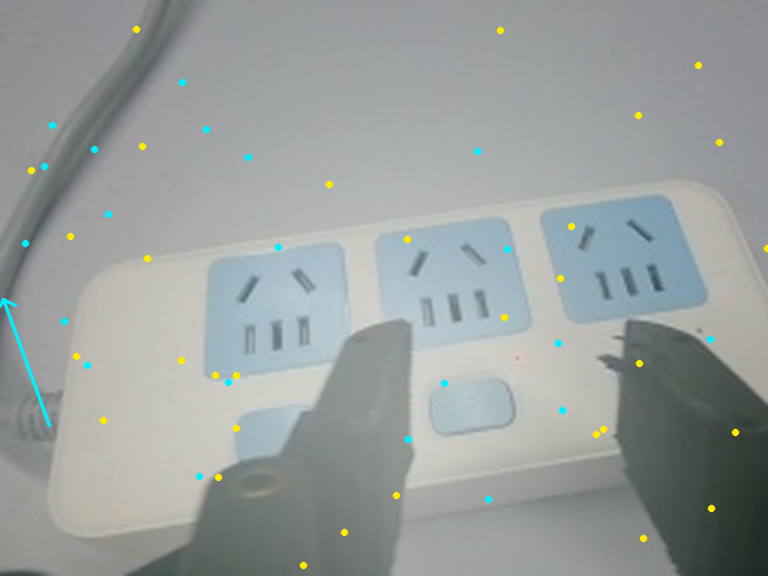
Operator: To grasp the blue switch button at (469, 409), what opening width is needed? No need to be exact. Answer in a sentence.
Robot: In reality, the blue switch button at (469, 409) is 0.01 meters wide.
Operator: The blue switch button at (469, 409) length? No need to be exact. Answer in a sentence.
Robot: The true length of the blue switch button at (469, 409), not its pixel size, is 0.02 meters.
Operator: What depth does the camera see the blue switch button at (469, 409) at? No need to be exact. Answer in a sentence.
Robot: The z-distance from the camera to the blue switch button at (469, 409) is 0.14 meters.
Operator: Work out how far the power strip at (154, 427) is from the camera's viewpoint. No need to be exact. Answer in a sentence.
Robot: The camera depth at the power strip at (154, 427) is 0.14 meters.
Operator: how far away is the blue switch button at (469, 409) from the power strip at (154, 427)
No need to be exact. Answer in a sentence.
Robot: Taking depth into account, the power strip at (154, 427) and the blue switch button at (469, 409) are 0.07 meters apart.
